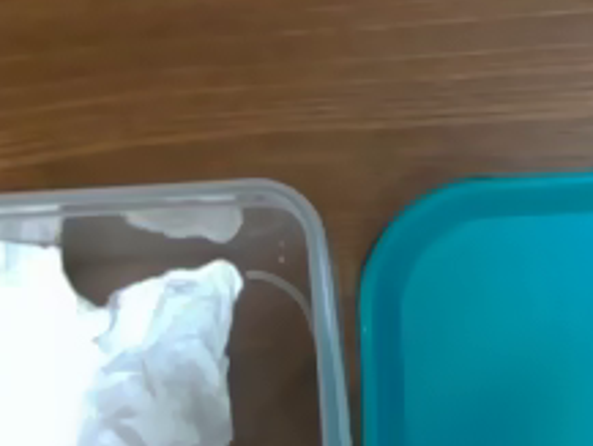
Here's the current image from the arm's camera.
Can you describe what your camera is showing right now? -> A clear plastic container holding crumpled white material sits beside a teal tray on a brown wooden surface.
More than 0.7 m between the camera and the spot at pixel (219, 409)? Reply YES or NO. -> NO
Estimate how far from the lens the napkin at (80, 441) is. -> 0.332 m
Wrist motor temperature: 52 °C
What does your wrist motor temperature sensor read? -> 52 °C
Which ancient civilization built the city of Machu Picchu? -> Machu Picchu was built by the Inca.
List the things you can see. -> Clear container, crumpled white material, teal tray, wooden surface
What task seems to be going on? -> It may be moving the crumpled white material between the clear container and the teal tray, but the photo doesn't show for sure.
